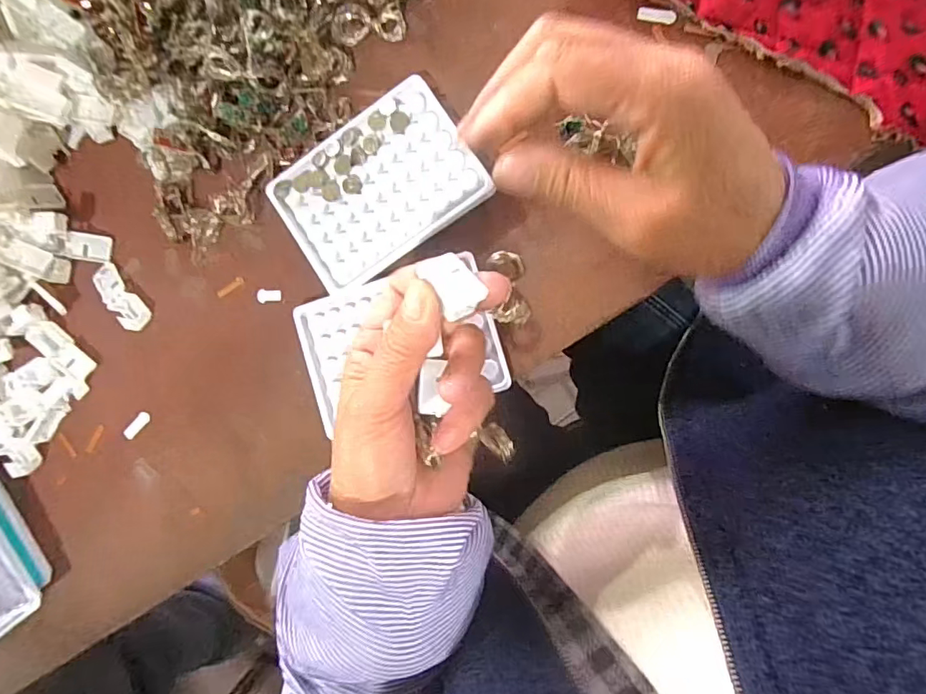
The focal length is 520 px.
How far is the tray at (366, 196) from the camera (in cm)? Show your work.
Endpoints: (293, 238), (456, 125)
Physical size ~ 13.4 cm
Size in the image = sqrt((456 - 293)**2 + (238 - 125)**2) = 198 px
Depth = focal length * physical size / size in the image = 520 * 13.4 / 198 = 35.2 cm
